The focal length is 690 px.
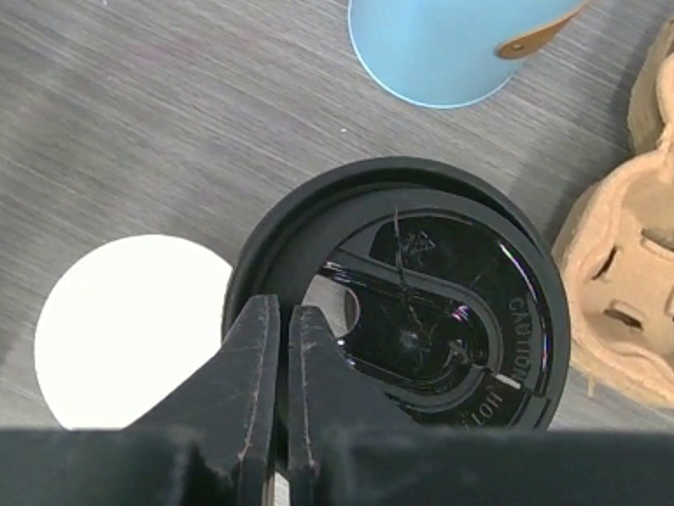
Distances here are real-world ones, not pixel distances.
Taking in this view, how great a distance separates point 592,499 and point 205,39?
0.38 metres

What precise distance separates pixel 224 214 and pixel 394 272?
0.23m

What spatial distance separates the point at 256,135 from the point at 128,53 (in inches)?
3.40

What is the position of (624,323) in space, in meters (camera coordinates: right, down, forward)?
(0.144, 0.035, 0.354)

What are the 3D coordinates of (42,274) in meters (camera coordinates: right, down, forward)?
(-0.158, 0.011, 0.360)

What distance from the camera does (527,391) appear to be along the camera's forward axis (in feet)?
0.52

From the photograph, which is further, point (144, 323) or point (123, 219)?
point (123, 219)

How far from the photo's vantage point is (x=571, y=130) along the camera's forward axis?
0.40 m

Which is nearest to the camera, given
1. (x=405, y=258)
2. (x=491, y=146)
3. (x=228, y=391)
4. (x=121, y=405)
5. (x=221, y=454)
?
(x=221, y=454)

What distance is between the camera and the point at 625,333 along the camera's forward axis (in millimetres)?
334

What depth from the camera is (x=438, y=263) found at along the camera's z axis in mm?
157

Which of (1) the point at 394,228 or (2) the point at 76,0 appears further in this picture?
(2) the point at 76,0

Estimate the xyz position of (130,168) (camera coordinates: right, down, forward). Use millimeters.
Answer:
(-114, -46, 371)

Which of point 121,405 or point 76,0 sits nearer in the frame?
point 121,405

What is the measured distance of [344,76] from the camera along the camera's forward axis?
38.9 centimetres

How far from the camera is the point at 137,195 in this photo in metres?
0.37

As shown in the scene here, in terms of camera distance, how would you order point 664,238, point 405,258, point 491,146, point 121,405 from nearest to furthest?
point 405,258 → point 121,405 → point 664,238 → point 491,146

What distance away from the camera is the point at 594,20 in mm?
410

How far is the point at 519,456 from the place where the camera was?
0.04m

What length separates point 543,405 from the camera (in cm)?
16.1

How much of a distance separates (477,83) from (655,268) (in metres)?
0.13

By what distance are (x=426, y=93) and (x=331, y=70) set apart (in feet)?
0.18

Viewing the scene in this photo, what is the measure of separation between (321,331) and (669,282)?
11.48 inches
